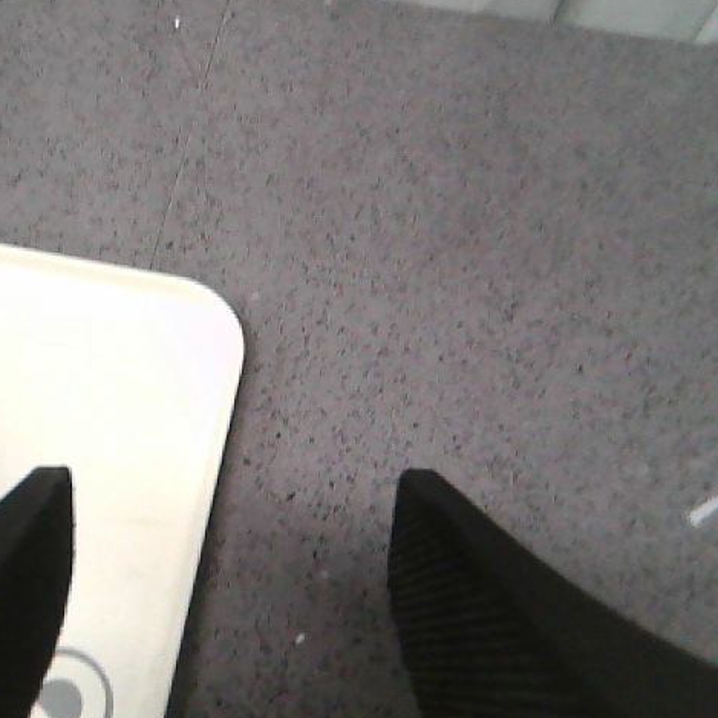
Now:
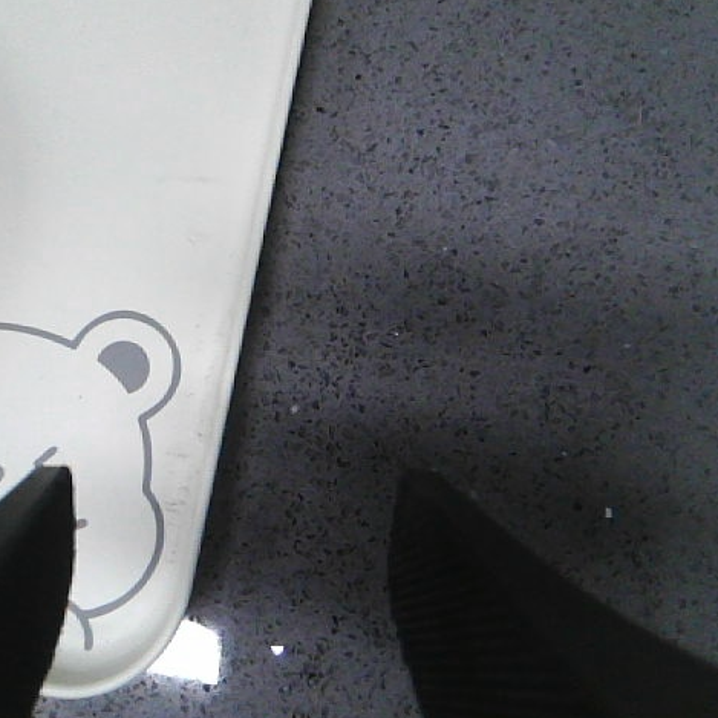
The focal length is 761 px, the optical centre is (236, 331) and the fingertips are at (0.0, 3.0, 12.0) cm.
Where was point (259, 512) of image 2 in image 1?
out of view
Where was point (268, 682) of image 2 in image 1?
out of view
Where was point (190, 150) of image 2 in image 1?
[133, 496]
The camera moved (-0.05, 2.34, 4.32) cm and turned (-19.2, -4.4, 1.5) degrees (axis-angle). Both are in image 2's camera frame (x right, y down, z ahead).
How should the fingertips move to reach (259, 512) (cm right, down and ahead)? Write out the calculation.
Same point in image 1: out of view, so can't triangulate
Estimated depth ≈ 22.1 cm
Right of the camera = (x − centre x) × depth ÷ focal length = (259 − 236) × 22.1 ÷ 761 = 0.7 cm
Down from the camera = (y − centre y) × depth ÷ focal length = (512 − 331) × 22.1 ÷ 761 = 5.3 cm
From the fingertips = (right, down, depth) − fingertips = (0.7, 5.3, 22.1) − (0.0, 3.0, 12.0) = (0.7, 2.3, 10.1) cm
Between the fingers? no
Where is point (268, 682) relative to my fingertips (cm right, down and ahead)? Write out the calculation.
Same point in image 1: out of view, so can't triangulate
Estimated depth ≈ 21.2 cm
Right of the camera = (x − centre x) × depth ÷ focal length = (268 − 236) × 21.2 ÷ 761 = 0.9 cm
Down from the camera = (y − centre y) × depth ÷ focal length = (682 − 331) × 21.2 ÷ 761 = 9.8 cm
From the fingertips = (right, down, depth) − fingertips = (0.9, 9.8, 21.2) − (0.0, 3.0, 12.0) = (0.9, 6.8, 9.2) cm
Between the fingers? no
